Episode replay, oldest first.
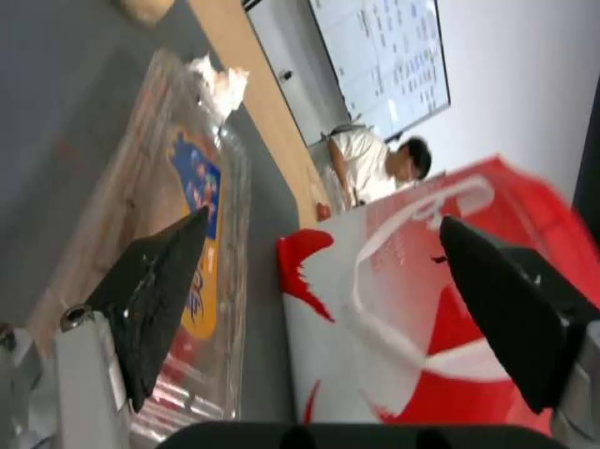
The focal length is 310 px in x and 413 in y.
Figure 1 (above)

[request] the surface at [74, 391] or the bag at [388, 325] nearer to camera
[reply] the surface at [74, 391]
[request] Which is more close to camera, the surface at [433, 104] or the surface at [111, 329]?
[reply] the surface at [111, 329]
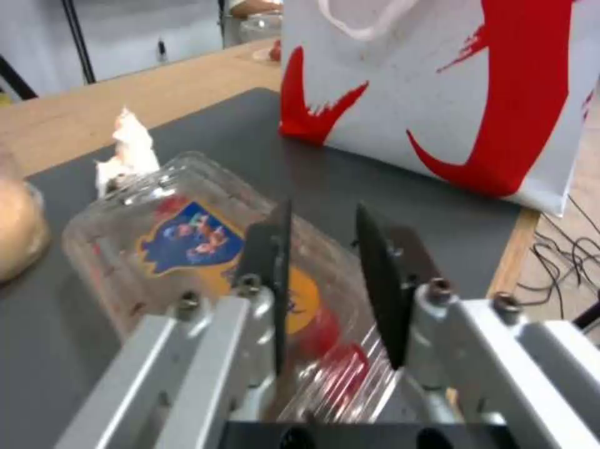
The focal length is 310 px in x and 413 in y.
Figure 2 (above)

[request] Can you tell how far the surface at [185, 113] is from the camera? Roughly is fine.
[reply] 439mm
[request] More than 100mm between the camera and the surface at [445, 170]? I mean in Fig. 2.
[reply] yes
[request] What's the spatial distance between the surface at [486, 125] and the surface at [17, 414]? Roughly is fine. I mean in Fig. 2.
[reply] 324mm
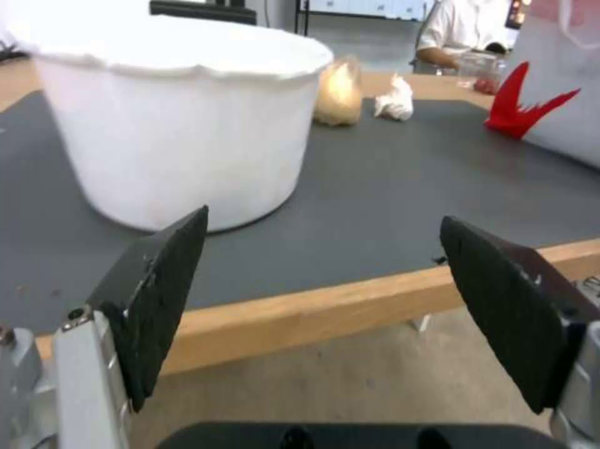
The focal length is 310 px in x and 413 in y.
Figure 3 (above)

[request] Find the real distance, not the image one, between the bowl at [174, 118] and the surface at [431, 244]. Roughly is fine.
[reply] 195mm
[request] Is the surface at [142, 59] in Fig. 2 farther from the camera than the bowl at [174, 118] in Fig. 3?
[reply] yes
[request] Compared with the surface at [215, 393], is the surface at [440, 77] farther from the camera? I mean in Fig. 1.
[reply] yes
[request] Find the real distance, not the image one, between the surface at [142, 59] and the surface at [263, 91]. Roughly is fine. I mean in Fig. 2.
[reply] 2694mm
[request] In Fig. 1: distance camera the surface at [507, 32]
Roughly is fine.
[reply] 2482mm
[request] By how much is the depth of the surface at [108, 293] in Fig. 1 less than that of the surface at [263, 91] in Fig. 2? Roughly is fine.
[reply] 424mm
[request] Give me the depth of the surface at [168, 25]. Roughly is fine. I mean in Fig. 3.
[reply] 314mm
